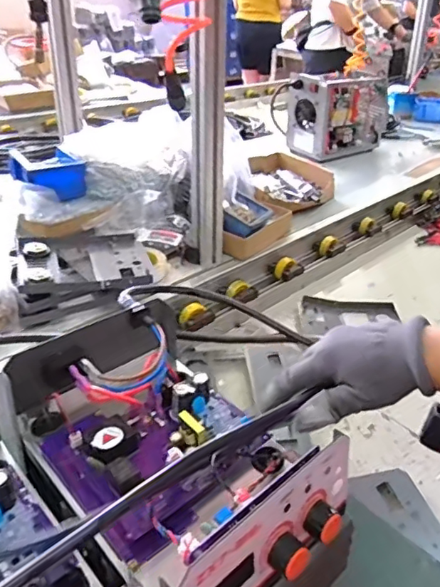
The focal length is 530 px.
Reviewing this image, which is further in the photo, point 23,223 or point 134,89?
point 134,89

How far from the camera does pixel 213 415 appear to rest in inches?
18.12

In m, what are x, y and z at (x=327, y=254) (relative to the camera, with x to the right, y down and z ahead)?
(0.227, -0.083, 1.082)

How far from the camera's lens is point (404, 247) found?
120.8cm

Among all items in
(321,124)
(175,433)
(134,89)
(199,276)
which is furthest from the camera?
(134,89)

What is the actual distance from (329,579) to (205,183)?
607 mm

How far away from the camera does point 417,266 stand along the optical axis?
1.121 meters

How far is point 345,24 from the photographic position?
97.19 inches

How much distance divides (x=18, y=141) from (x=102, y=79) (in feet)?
2.198

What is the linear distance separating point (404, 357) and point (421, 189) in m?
1.124

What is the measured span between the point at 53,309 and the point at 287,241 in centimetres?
44.5

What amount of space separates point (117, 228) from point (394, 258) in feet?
1.965

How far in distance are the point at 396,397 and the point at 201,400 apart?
0.167 metres

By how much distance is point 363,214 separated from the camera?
1185 mm

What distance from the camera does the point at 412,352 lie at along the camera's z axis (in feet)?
1.243

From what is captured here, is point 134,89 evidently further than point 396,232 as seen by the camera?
Yes

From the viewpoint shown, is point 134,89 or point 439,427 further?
point 134,89

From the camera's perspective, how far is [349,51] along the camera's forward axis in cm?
252.6

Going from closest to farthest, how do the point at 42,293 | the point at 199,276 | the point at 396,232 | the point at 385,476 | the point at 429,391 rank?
the point at 429,391, the point at 385,476, the point at 42,293, the point at 199,276, the point at 396,232

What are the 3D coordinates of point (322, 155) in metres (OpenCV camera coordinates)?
(0.298, -0.401, 1.472)

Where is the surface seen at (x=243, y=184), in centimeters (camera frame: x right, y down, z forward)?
(5.0, -23.1, 109.2)

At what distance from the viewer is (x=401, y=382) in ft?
1.239

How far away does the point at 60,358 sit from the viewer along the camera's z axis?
1.518 feet
